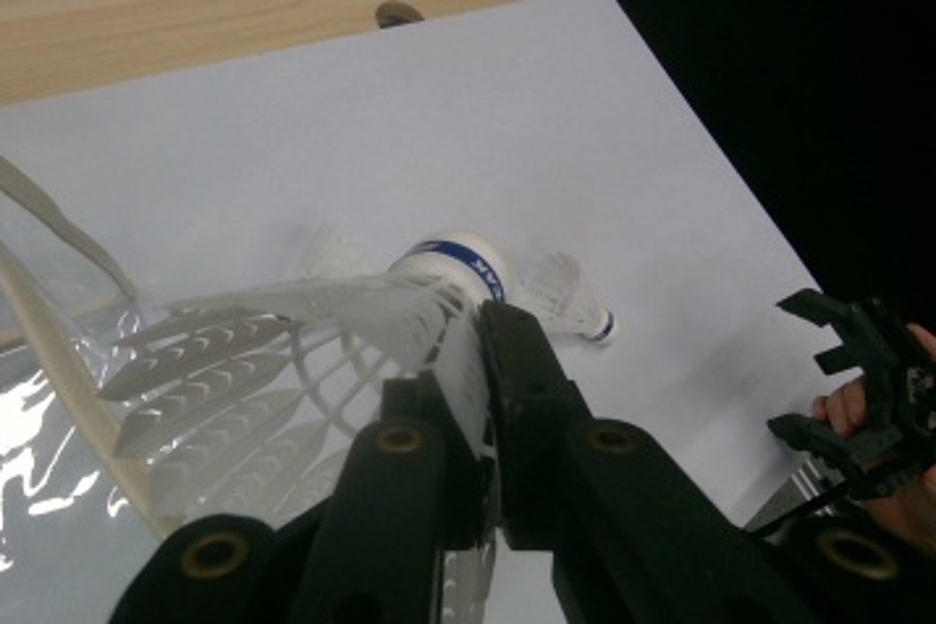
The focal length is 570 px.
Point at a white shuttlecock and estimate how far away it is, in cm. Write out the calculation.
Pixel: (549, 294)
Edge pixels: (527, 268), (615, 337)
Size in pixels = sqrt((615 - 527)^2 + (337 - 268)^2) = 112 px
True size ≈ 8.5 cm
Depth = focal length * true size / size in pixels = 570 * 8.5 / 112 = 43.3 cm
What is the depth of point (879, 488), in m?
0.350
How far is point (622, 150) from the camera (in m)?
0.531
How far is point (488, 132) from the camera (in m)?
0.481
